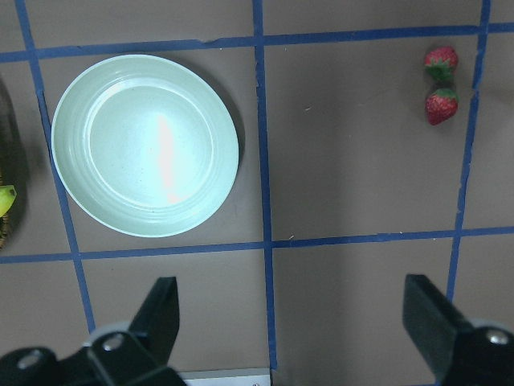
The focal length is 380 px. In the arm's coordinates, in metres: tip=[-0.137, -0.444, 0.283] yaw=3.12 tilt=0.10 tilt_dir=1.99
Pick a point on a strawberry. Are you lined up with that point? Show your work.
Strawberry: pixel (442, 104)
Spot straight below the gripper: (267, 152)
Gap right in the picture ≈ 0.182 m
Gap up in the picture ≈ 0.052 m
Picture right, in the arm's axes = (cos(yaw), sin(yaw)) = (cos(3.12), sin(3.12)) = (-1.000, 0.022)
Picture up, in the arm's axes = (-sin(yaw), cos(yaw)) = (-0.022, -1.000)
Move = gap right × picture right + gap up × picture up = 0.182 × (-1.000, 0.022) + 0.052 × (-0.022, -1.000) = (-0.183, -0.048) m
New position = tip + move = (-0.137, -0.444) + (-0.183, -0.048) = (-0.320, -0.492) m
Length of the move = √((-0.183)² + (-0.048)²) = 0.189 m
Lined up (within 0.02 m)? 0.189 ≥ 0.02, so no
